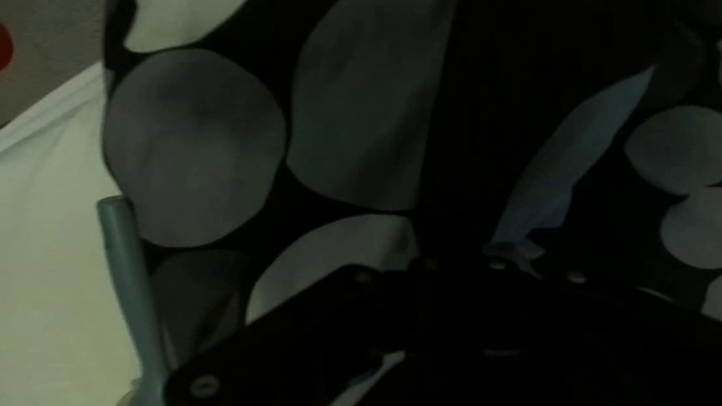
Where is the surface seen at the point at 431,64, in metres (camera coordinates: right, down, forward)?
(0.026, -0.051, 0.175)

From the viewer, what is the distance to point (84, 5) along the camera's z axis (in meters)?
0.973

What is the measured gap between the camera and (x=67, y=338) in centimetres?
32.7

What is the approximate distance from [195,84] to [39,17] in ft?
3.555

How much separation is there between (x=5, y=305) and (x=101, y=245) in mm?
86

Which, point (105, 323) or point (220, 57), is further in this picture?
point (105, 323)

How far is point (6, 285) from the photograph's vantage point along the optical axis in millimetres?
322

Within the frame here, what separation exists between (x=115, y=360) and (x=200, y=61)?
0.254 m

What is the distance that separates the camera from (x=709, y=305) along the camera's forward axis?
0.274m

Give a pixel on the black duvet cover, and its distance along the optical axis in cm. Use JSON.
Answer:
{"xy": [344, 120], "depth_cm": 17.7}

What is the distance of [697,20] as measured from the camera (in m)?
0.213

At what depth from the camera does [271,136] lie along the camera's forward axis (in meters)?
0.178

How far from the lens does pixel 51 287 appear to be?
32.1cm

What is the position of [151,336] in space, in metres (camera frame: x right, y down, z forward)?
(-0.125, 0.080, 0.281)

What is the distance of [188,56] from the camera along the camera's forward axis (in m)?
0.169

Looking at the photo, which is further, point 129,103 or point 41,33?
point 41,33

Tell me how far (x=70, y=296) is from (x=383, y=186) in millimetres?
259

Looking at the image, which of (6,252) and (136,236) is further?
(6,252)
